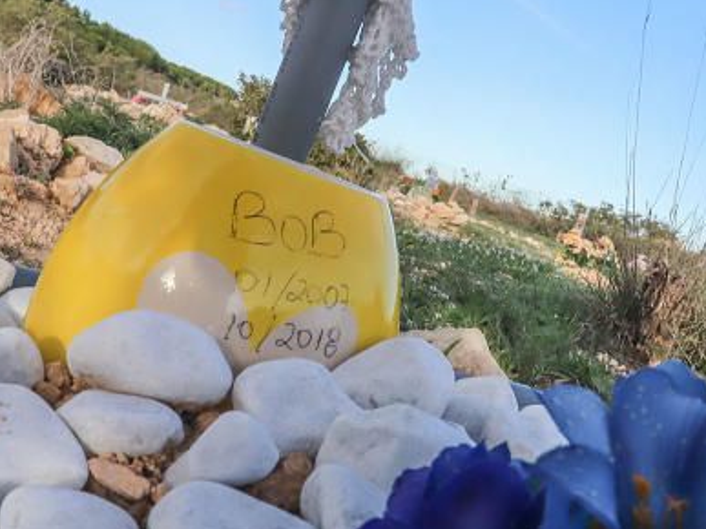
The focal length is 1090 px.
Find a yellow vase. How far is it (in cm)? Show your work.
Pixel: (227, 254)
Edges: (59, 243), (398, 265)
Apparent size = sqrt((398 - 59)^2 + (265 - 243)^2) = 340 px
Real size ≈ 12.9 cm
Distance from the camera = focal length * real size / apparent size = 1090 * 12.9 / 340 = 41.4 cm
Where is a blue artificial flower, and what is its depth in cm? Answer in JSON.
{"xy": [695, 489], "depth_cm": 22.7}
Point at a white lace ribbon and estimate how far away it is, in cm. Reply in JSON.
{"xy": [389, 20], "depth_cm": 48.3}
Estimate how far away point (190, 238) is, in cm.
40.3
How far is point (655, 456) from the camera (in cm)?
23.0
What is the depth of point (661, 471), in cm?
23.0
